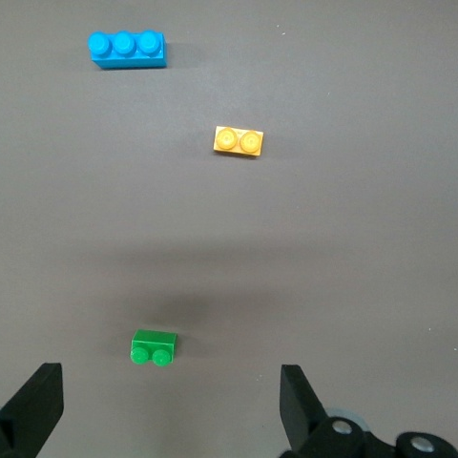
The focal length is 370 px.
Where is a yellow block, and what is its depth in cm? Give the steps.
Location: (233, 140)
Edges: (215, 138), (260, 144)
Size in pixels = √((260 - 215)² + (144 - 138)²) = 45 px
Actual size ≈ 5.9 cm
Depth = focal length · actual size / size in pixels = 370 · 5.9 / 45 = 48.5 cm
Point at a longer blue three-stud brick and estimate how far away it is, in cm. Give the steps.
Location: (122, 50)
Edges: (90, 49), (165, 49)
Size in pixels = 165 - 90 = 75 px
Actual size ≈ 9.5 cm
Depth = focal length · actual size / size in pixels = 370 · 9.5 / 75 = 46.9 cm
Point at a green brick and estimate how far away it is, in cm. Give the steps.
Location: (154, 345)
Edges: (131, 345), (173, 350)
Size in pixels = √((173 - 131)² + (350 - 345)²) = 42 px
Actual size ≈ 6.3 cm
Depth = focal length · actual size / size in pixels = 370 · 6.3 / 42 = 55.5 cm
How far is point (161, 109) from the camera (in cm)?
52.0
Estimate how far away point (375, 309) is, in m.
0.560
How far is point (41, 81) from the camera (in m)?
0.518
